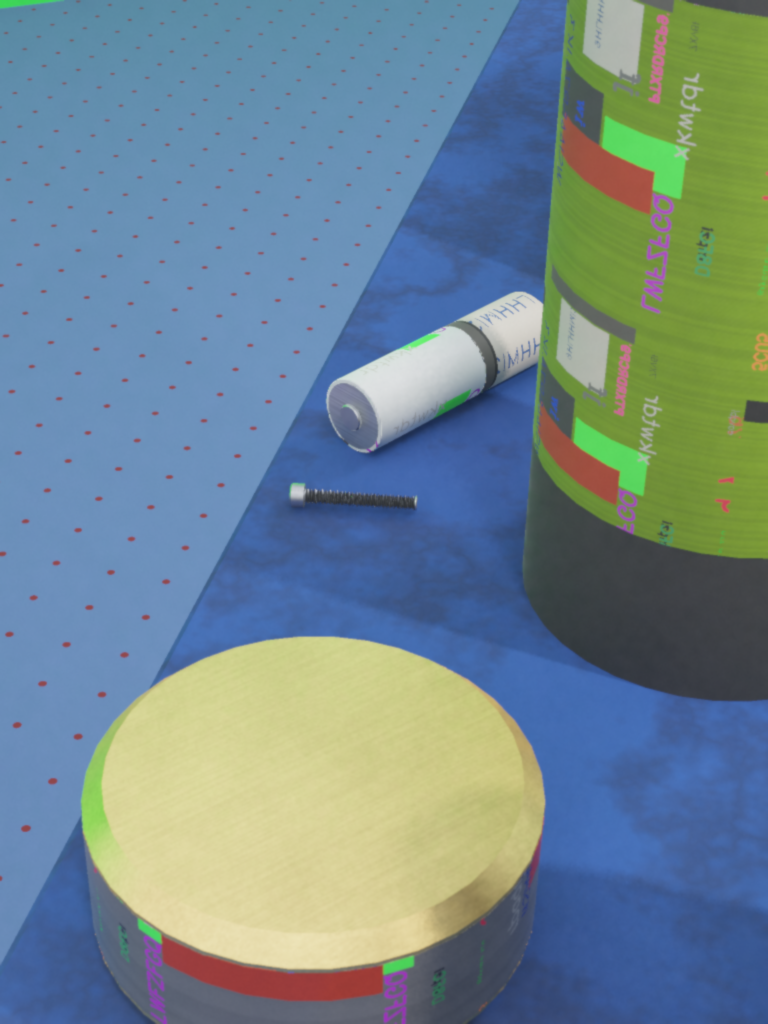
[INFO] viewer distance to the battery located at (436, 372): 18.7 inches
[INFO] which nearer the bolt located at (343, 498) or the can located at (313, 840): the can
[INFO] point (298, 232) range from camera: 88.1 inches
[INFO] point (11, 28) rearward offset from point (485, 381): 90.7 inches
[INFO] measured depth of point (663, 78): 12.7 inches
[INFO] point (119, 698) depth beyond point (576, 521): 44.5 inches
